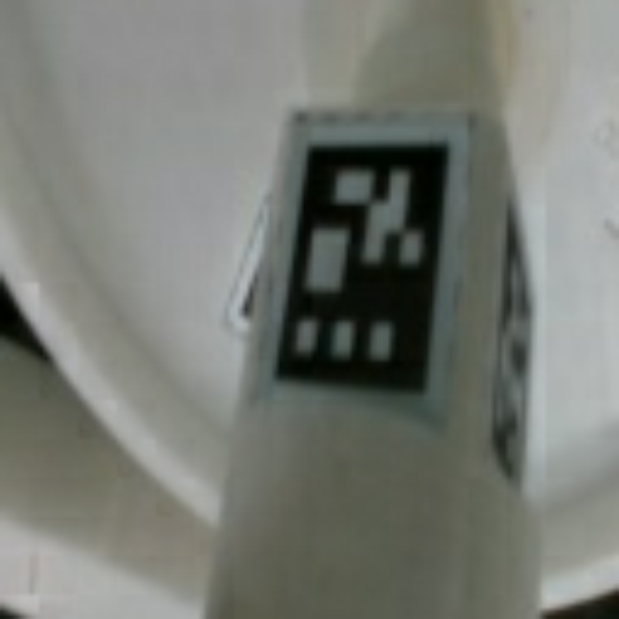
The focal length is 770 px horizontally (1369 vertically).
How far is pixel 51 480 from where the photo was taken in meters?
0.194

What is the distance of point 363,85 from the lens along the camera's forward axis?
114mm

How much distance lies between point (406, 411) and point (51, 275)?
11.0 centimetres

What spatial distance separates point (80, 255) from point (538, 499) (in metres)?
0.117

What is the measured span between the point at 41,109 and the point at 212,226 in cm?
3.7

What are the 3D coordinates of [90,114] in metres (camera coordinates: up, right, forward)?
(0.023, -0.046, 0.171)

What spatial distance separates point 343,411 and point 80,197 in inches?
4.17

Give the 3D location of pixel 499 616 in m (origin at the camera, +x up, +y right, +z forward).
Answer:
(-0.020, 0.022, 0.087)

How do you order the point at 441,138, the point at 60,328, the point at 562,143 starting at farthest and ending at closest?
the point at 60,328 → the point at 562,143 → the point at 441,138

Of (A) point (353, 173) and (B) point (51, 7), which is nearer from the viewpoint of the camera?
(A) point (353, 173)

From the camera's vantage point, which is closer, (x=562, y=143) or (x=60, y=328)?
(x=562, y=143)

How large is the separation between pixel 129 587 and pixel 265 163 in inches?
2.70

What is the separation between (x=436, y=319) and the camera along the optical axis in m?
0.091

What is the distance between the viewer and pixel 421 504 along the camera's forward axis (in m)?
0.085

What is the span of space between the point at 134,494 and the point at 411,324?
0.398ft

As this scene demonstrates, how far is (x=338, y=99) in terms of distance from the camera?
127 mm

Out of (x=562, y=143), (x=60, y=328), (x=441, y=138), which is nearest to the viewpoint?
(x=441, y=138)

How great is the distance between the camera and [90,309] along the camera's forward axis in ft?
0.595

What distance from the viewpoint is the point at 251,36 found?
158mm

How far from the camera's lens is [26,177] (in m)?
0.172

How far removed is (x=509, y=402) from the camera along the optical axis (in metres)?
0.098

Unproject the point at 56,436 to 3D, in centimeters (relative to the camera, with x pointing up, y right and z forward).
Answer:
(-1.8, -6.2, 19.8)

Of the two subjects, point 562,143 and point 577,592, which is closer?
point 562,143
